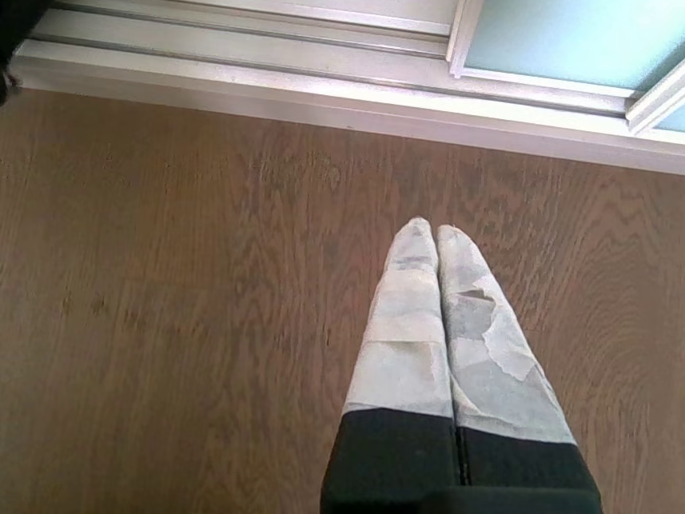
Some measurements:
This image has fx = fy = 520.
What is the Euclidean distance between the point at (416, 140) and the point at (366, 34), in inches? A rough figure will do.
I'd say 5 in.
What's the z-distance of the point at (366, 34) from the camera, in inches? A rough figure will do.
It's 23 in away.
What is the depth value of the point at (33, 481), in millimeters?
Close to 603 mm.
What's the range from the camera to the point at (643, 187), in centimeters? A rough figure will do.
About 61 cm from the camera.
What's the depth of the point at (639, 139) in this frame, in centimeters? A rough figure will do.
55 cm.
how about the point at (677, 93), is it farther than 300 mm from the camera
yes
